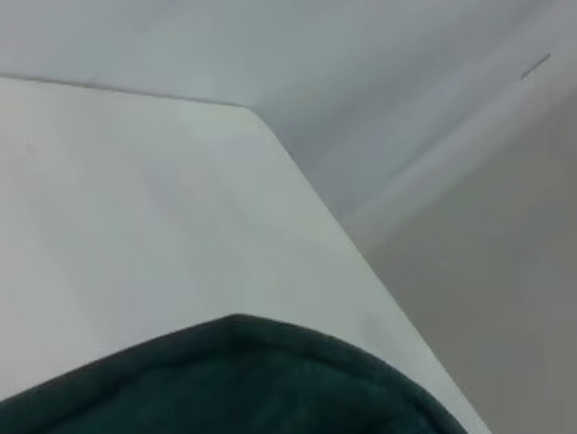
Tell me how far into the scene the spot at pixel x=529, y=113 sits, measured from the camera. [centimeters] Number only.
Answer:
151.8
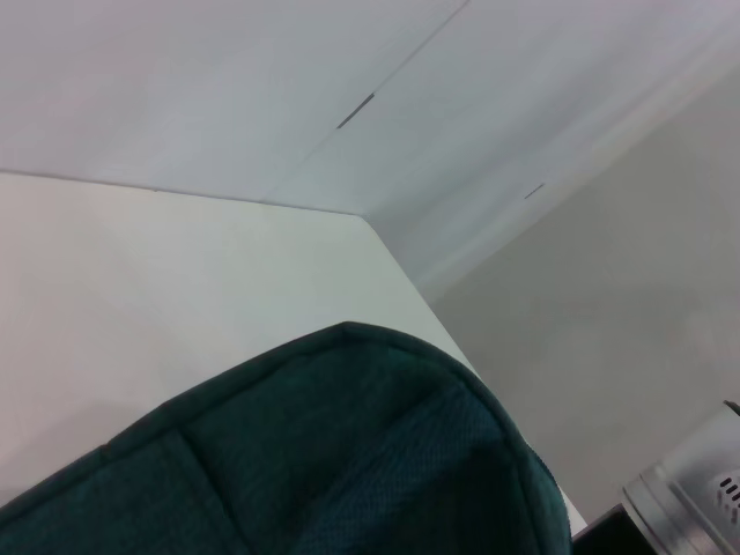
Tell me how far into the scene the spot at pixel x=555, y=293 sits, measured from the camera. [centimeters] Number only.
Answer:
159.0
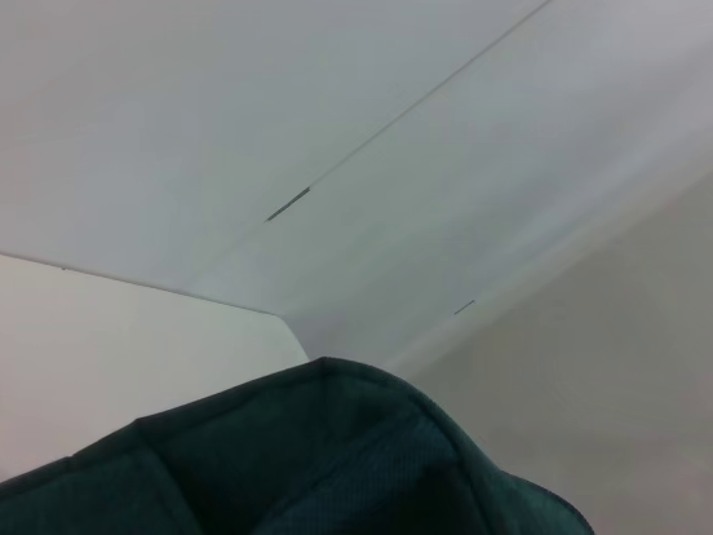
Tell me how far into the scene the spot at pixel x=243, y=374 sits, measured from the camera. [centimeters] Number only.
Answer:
67.9
